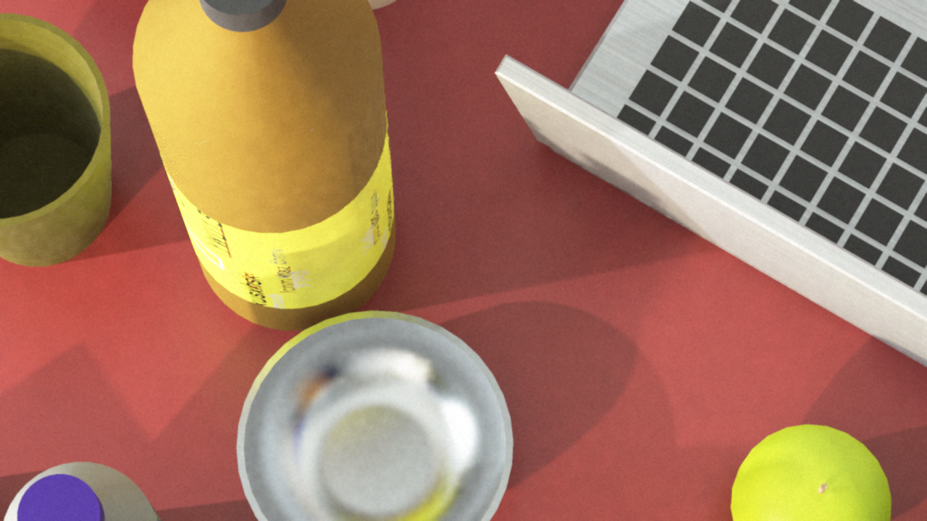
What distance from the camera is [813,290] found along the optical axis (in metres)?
1.083

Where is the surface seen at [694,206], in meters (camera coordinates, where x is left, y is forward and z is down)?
(-0.091, 1.020, -0.021)

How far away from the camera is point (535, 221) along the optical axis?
1.147 meters

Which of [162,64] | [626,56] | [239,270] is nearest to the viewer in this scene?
[162,64]

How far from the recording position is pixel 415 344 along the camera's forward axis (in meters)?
1.111

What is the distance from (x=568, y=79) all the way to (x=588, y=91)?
0.69 inches

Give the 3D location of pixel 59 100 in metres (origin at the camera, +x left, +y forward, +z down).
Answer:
(0.173, 1.116, -0.068)

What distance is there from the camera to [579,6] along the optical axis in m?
1.173

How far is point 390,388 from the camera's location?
3.681ft

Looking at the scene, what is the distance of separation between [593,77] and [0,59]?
0.259 m

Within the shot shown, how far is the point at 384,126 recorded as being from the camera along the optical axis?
979mm

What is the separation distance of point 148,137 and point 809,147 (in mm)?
292

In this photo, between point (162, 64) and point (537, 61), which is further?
point (537, 61)

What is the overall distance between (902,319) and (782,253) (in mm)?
54

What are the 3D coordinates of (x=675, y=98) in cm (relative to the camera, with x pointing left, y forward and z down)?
(-9.4, 114.9, -7.2)

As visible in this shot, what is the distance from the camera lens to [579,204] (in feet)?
3.769

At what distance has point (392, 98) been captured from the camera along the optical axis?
1161mm

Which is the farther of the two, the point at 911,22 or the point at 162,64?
the point at 911,22

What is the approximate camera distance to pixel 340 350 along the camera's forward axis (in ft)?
3.653

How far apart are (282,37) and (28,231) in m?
0.226

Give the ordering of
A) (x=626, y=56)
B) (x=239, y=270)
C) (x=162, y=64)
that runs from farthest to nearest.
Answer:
(x=626, y=56) → (x=239, y=270) → (x=162, y=64)

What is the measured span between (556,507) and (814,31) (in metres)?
0.242
